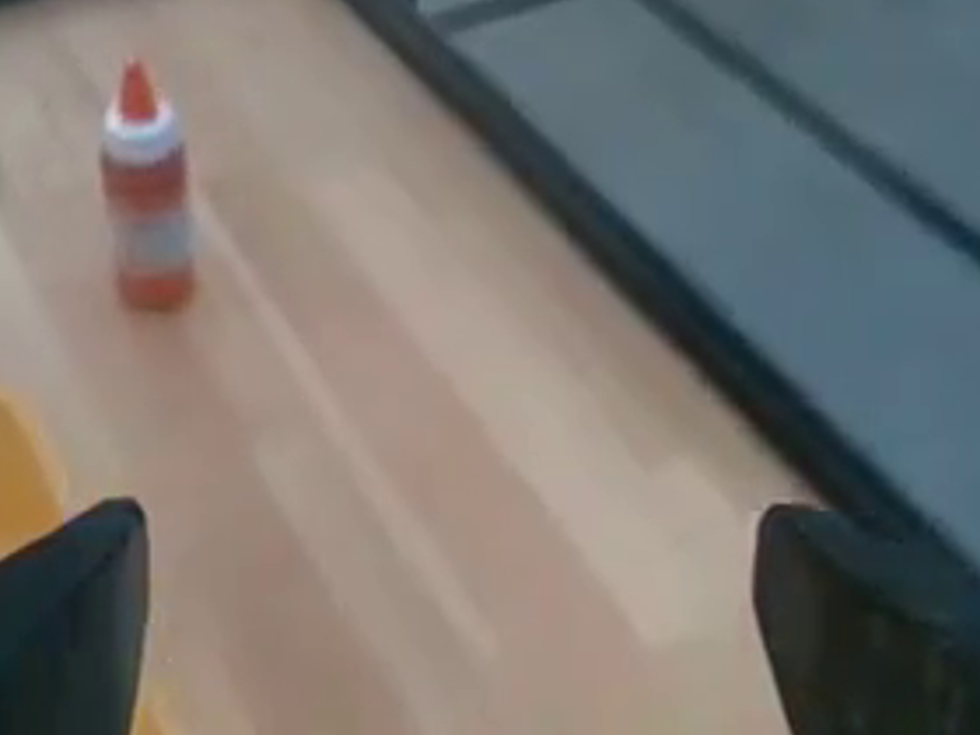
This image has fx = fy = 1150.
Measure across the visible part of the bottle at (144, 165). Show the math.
Real size ≈ 10.9 cm
Opposite edges: (137, 61), (155, 308)
Apparent size = √((155 - 137)² + (308 - 61)²) = 248 px
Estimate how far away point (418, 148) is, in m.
0.59
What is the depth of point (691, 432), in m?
0.48
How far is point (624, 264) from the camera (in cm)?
53.0
